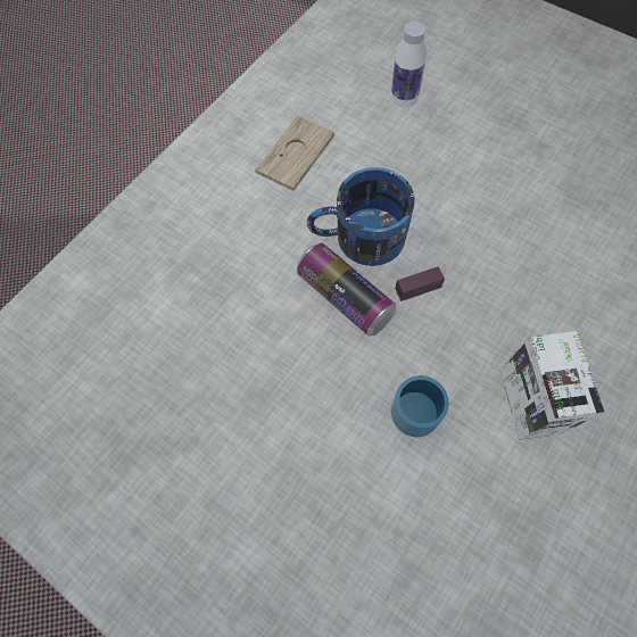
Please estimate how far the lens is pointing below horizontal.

67°.

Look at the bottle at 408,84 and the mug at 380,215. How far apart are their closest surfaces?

7.6 in.

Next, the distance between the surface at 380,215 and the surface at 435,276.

5.1 in.

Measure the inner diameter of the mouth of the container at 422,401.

2.0 in.

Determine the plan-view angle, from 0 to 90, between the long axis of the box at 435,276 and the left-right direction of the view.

20°.

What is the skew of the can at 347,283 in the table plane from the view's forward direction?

41°.

